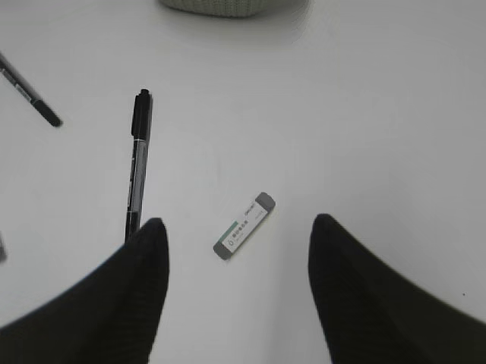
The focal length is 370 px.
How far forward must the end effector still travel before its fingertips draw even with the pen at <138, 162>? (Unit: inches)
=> 7.7 in
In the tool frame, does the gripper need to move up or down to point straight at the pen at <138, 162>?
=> Down
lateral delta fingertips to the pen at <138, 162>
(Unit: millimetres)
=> Left 84 mm
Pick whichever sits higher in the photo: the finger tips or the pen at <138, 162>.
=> The pen at <138, 162>
